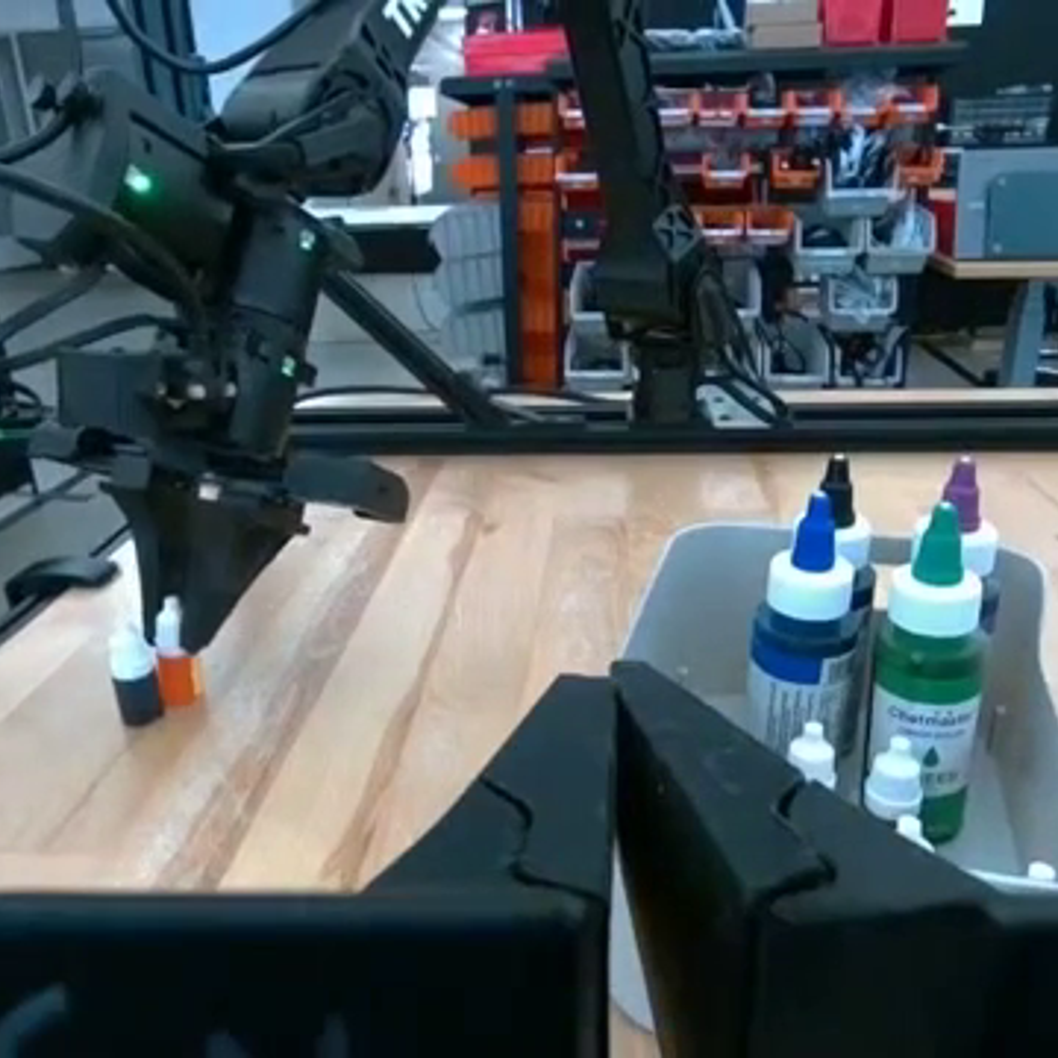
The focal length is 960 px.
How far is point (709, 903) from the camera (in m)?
0.069
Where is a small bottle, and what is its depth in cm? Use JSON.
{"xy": [130, 656], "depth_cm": 41.1}
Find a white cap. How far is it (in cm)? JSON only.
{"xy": [894, 789], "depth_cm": 30.4}
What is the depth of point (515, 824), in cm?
6.8
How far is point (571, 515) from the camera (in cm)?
63.0
